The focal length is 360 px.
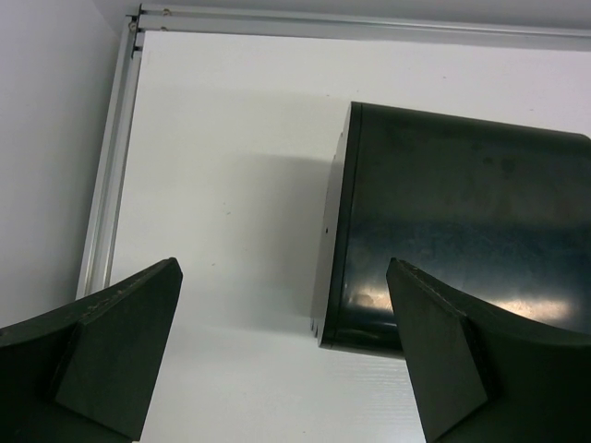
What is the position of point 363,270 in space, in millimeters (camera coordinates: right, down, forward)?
(44, 33, 247)

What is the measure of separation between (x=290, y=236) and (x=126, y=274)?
0.645 ft

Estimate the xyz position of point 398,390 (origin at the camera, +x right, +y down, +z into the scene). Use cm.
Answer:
(11.1, 18.8, 40.0)

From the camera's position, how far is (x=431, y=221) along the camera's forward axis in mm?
254

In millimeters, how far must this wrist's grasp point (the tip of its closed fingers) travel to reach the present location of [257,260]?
283

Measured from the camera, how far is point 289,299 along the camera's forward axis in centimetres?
41.9

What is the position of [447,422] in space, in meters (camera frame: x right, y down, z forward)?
(0.039, 0.052, 0.094)

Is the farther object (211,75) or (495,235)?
(211,75)

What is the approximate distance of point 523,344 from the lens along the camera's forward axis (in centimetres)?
6.2

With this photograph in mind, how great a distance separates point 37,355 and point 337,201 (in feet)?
0.732

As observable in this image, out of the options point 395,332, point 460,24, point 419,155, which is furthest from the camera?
point 460,24

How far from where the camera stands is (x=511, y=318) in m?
0.085

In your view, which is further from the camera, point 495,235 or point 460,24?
point 460,24

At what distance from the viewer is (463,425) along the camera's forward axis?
8.5 centimetres

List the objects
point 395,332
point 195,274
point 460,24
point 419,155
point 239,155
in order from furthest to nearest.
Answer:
1. point 460,24
2. point 239,155
3. point 195,274
4. point 419,155
5. point 395,332

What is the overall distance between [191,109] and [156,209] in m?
0.137

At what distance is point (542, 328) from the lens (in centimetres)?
7.8

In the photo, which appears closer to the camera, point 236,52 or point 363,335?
point 363,335

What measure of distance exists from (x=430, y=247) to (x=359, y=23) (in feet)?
1.240

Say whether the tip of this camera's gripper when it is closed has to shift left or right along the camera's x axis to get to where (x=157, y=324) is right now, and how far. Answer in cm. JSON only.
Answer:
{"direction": "left", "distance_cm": 4.2}

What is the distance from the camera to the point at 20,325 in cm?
8.3

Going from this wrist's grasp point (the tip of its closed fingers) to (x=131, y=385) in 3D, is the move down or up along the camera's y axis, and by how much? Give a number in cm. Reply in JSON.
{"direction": "down", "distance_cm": 3.0}

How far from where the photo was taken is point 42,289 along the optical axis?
16.34 inches

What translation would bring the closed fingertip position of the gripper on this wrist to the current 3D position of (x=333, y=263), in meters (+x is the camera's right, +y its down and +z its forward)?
(0.031, 0.010, 0.099)

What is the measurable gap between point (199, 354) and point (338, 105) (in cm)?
34.8

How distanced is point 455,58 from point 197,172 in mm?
375

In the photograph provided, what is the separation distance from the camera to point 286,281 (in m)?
0.423
